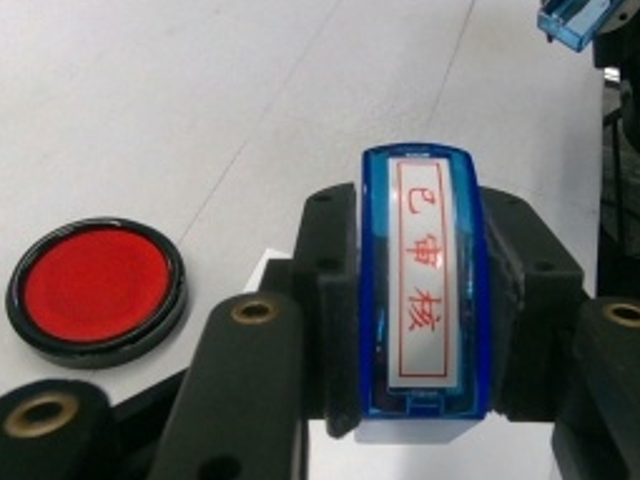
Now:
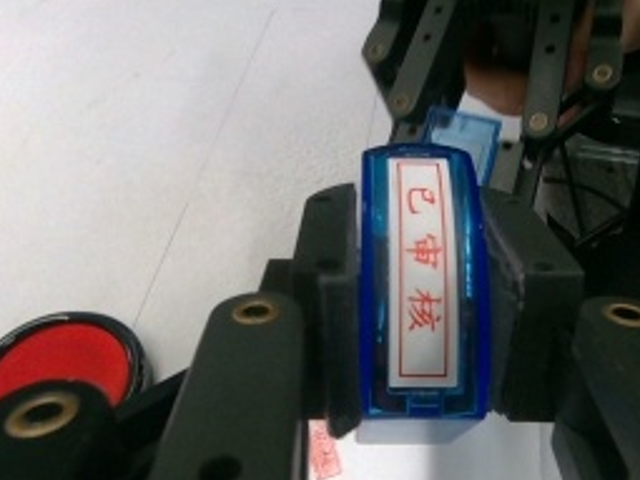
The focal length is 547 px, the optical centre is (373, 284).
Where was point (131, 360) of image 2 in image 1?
[172, 275]
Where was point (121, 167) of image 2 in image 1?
[189, 94]
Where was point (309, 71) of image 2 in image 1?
[386, 35]
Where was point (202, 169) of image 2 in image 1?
[266, 110]
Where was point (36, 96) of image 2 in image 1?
[118, 14]
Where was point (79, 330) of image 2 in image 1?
[126, 238]
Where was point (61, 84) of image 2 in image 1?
[143, 6]
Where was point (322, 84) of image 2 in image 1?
[397, 49]
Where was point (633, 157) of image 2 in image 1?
out of view
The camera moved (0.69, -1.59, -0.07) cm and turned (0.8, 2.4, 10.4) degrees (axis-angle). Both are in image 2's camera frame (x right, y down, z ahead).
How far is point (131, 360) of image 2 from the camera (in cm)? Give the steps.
Same point in image 1: (172, 275)
Lens distortion: small
Without the rotation = (172, 275) rotated by (-0.8, -2.4, -10.4) degrees = (148, 322)
Parallax in y = 322 - 360 = -38 px
Pixels from centre = 322 - 284 = 38 px
Depth = (focal length · move down - pixels from centre · move ahead) / parallax = (547 · (-1.59) - 38 · (-0.07)) / (-38) = (-869.73 - (-2.66)) / (-38) = -867.07 / (-38) = 22.8 cm
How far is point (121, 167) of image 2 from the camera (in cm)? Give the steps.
Same point in image 1: (189, 94)
Lens distortion: small
Without the rotation = (189, 94) rotated by (-0.8, -2.4, -10.4) degrees = (133, 138)
Parallax in y = 138 - 167 = -29 px
Pixels from centre = 138 - 284 = -146 px
Depth = (focal length · move down - pixels from centre · move ahead) / parallax = (547 · (-1.59) - (-146) · (-0.07)) / (-29) = (-869.73 - 10.22) / (-29) = -879.95 / (-29) = 30.3 cm
